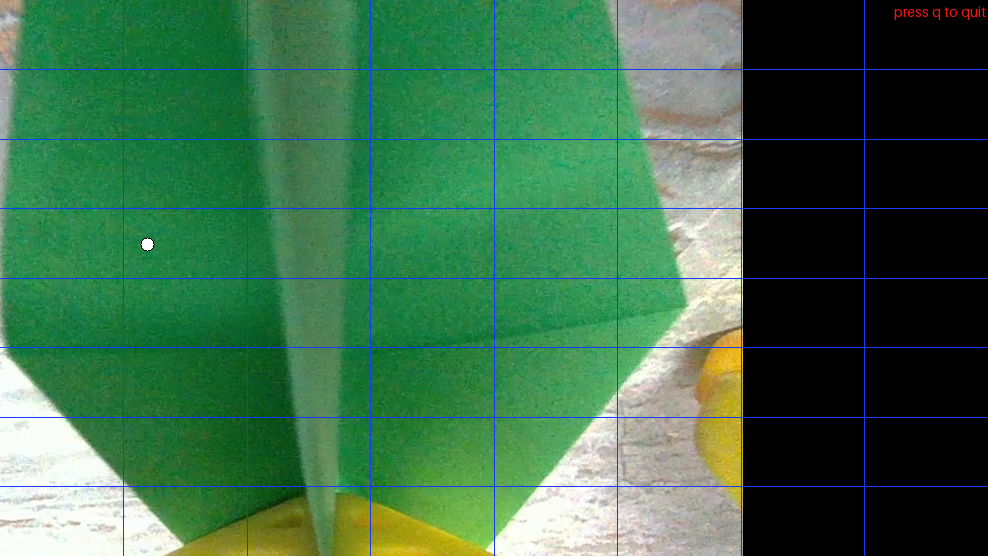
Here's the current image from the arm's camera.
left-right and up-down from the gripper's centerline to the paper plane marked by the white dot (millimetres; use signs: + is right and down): (-28, -47)
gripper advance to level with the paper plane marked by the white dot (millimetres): 13
